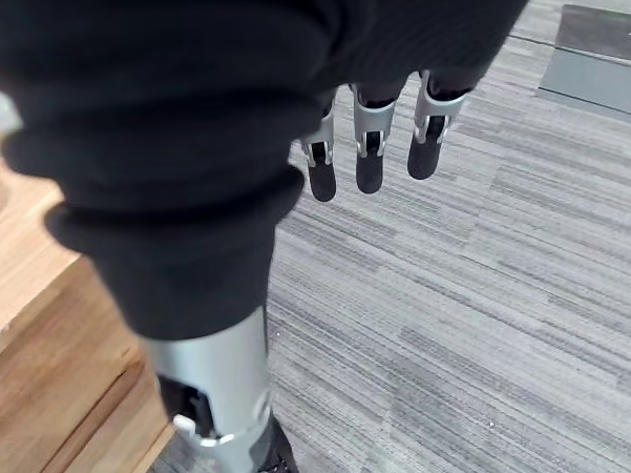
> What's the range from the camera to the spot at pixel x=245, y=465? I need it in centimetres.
23.0cm
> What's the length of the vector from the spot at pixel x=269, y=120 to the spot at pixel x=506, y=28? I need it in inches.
3.6in
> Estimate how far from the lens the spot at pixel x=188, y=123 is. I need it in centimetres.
9.5cm
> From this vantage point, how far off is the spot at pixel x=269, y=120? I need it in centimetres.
10.5cm
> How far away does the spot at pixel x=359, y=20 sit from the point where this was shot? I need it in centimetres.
10.3cm
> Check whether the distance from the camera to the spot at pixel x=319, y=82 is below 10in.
yep
